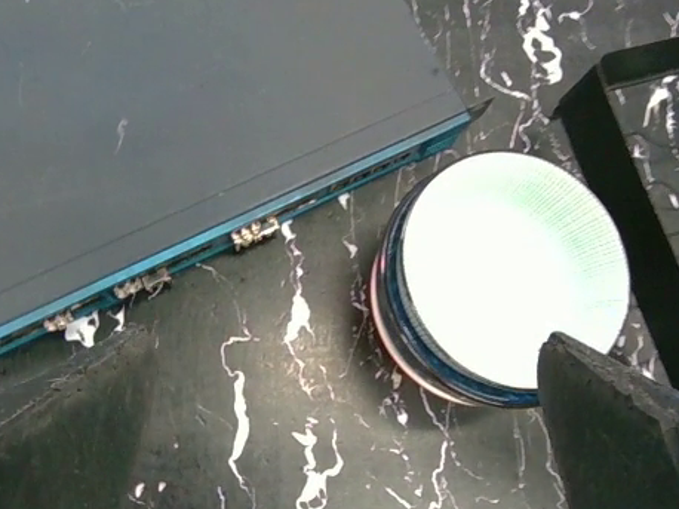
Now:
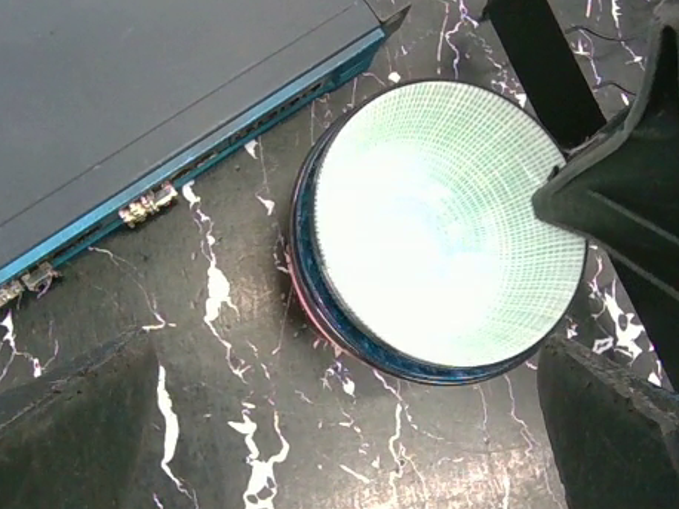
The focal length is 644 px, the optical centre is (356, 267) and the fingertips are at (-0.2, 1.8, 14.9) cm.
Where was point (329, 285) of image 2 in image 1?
[408, 307]
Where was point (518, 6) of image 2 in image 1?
[585, 108]
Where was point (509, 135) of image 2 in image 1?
[568, 205]
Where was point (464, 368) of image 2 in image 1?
[517, 390]
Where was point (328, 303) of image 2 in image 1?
[405, 323]
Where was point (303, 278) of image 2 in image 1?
[383, 304]
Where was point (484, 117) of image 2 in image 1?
[548, 188]
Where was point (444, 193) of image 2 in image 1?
[512, 247]
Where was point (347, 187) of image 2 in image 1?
[433, 229]
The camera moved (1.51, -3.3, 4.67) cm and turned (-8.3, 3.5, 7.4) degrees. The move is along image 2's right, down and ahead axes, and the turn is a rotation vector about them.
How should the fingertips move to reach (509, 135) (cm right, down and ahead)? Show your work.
Same point in image 1: (568, 205)
Lens distortion: small
Without the rotation = (568, 205) rotated by (8.3, -3.5, -7.4) degrees = (515, 86)
Parallax in y = 86 - 135 = -49 px
Pixels from centre = 86 - 267 = -181 px
Depth = (focal length × move down - pixels from centre × move ahead) / parallax = (644 × (-3.3) - (-181) × 4.67) / (-49) = (-2125.2 - (-845.27)) / (-49) = -1279.93 / (-49) = 26.1 cm
Right of the camera = (x - centre x) × depth / focal length = (509 - 356) × 26.1 / 644 = 6.2 cm
Down from the camera = (y - centre y) × depth / focal length = (135 - 267) × 26.1 / 644 = -5.3 cm
Offset = (right, down, depth) - fingertips = (6.2, -5.3, 26.1) - (-0.2, 1.8, 14.9) = (6.4, -7.1, 11.2) cm
Between the fingers? no
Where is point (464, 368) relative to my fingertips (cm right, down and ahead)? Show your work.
Same point in image 1: (517, 390)
Lens distortion: small
Without the rotation = (517, 390) rotated by (8.3, -3.5, -7.4) degrees = (482, 276)
Parallax in y = 276 - 368 = -92 px
Pixels from centre = 276 - 267 = 9 px
Depth = (focal length × move down - pixels from centre × move ahead) / parallax = (644 × (-3.3) - 9 × 4.67) / (-92) = (-2125.2 - 42.03) / (-92) = -2167.23 / (-92) = 23.6 cm
Right of the camera = (x - centre x) × depth / focal length = (464 - 356) × 23.6 / 644 = 4.0 cm
Down from the camera = (y - centre y) × depth / focal length = (368 - 267) × 23.6 / 644 = 3.7 cm
Offset = (right, down, depth) - fingertips = (4.0, 3.7, 23.6) - (-0.2, 1.8, 14.9) = (4.2, 1.9, 8.7) cm
Between the fingers? no
